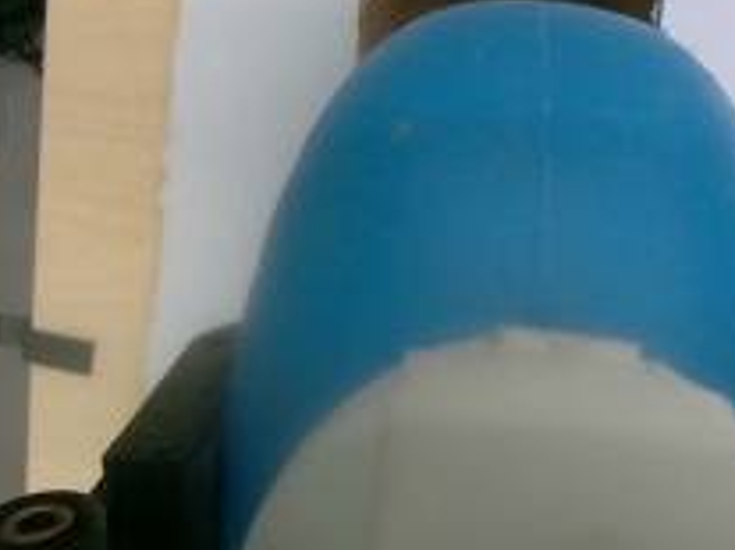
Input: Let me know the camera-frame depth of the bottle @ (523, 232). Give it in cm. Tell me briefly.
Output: I'd estimate 7.1 cm.
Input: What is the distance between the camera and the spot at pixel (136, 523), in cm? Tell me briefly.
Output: It's roughly 7.7 cm from the lens.
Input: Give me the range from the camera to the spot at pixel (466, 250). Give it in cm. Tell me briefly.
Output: 7.2 cm or so.
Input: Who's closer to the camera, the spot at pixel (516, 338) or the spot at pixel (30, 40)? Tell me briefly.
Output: The spot at pixel (516, 338), I think.
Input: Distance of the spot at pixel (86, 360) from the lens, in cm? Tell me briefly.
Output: It's about 49.0 cm away.
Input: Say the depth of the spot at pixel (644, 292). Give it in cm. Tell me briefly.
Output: Roughly 7.0 cm from the viewpoint.
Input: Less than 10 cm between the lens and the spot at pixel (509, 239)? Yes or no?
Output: Yes.
